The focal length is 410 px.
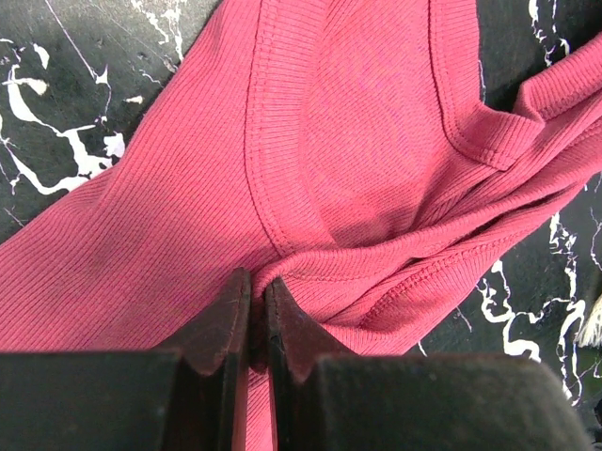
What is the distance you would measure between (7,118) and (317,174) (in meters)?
0.101

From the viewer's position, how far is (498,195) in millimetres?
172

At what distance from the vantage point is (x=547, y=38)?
181mm

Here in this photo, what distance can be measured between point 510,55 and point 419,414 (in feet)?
0.604

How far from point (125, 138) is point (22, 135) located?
1.13 inches

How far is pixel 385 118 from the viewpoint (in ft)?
0.513

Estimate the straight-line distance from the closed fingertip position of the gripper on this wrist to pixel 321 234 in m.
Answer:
0.029

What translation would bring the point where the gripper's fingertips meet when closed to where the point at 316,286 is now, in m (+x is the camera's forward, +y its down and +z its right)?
(0.007, 0.004, 0.022)

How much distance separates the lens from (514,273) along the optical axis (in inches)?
9.01

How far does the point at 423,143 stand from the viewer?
16.9cm

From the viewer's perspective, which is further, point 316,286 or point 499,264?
point 499,264

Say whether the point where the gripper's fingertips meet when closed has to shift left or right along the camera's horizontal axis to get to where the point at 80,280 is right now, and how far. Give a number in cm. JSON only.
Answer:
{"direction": "left", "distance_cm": 5.4}

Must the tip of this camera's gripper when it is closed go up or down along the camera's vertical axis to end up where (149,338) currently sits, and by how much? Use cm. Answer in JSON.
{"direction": "down", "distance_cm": 2.1}

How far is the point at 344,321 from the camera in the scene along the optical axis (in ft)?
0.550

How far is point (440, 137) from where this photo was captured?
173 millimetres

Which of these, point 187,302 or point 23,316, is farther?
point 187,302

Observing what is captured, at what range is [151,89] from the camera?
0.121 meters

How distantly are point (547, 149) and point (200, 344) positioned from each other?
0.523ft

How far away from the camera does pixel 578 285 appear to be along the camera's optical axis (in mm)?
260

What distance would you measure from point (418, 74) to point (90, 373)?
156 mm

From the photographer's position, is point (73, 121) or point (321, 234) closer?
point (73, 121)

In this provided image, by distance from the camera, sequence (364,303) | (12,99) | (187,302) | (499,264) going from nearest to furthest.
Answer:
(12,99), (187,302), (364,303), (499,264)

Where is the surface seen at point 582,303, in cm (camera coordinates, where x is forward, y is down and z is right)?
(26.9, 4.9, 17.6)

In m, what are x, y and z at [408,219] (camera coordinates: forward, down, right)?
(0.178, -0.003, 0.046)

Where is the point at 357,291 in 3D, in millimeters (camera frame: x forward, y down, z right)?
(164, 26, 22)

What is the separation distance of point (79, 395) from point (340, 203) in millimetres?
138

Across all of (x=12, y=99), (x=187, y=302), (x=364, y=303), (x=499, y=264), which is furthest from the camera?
(x=499, y=264)
